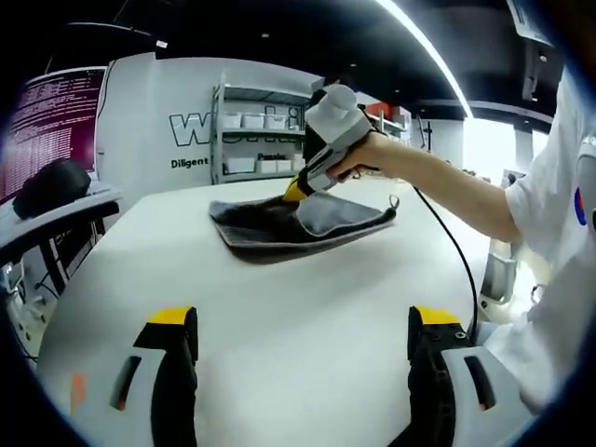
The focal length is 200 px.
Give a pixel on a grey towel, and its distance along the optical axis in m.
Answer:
(321,216), 0.442 m

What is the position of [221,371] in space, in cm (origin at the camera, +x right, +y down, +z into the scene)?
(-5.7, 10.6, 10.3)

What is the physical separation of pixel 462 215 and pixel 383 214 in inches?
8.57

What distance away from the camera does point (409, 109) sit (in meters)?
4.536

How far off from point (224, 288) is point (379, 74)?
4439 mm

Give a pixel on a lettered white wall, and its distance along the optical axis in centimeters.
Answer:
(149,121), 171.7 centimeters

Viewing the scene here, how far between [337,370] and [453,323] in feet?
0.279

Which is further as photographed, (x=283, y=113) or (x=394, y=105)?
(x=394, y=105)

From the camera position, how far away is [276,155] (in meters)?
3.006

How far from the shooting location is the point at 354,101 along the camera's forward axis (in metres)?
0.210

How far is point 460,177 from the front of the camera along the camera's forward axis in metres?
0.181

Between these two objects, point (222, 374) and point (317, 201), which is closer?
point (222, 374)

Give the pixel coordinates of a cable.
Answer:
(457, 246)

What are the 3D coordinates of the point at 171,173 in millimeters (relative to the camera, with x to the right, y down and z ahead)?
(-1725, -661, 2163)

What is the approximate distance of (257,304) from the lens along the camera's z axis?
0.593 ft

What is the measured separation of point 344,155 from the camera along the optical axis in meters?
0.258

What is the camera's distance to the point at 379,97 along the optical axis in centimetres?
400.4

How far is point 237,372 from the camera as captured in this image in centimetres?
10.4

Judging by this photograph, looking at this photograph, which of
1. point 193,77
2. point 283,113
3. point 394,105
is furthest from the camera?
point 394,105

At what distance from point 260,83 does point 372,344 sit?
3346mm

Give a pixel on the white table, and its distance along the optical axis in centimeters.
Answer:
(279, 299), 18.9 centimeters
